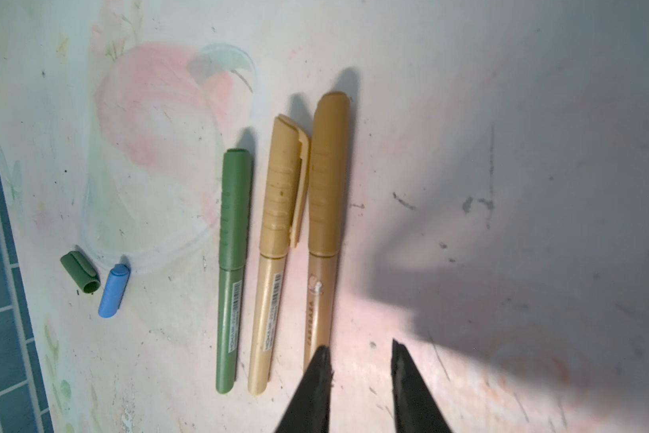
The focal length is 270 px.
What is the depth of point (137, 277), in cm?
21.8
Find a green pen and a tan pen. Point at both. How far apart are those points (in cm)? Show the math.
Green pen: at (238, 160), depth ≈ 12.7 cm
Tan pen: at (288, 152), depth ≈ 11.2 cm
Difference in the image plane ≈ 2.8 cm
Depth difference = 12.7 − 11.2 = 1.5 cm
Distance = √(difference in the image plane² + depth difference²) = √(2.8² + 1.5²) = 3.2 cm
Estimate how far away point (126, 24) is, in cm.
17.8
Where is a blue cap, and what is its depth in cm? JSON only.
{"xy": [114, 289], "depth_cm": 22.0}
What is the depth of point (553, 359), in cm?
8.3
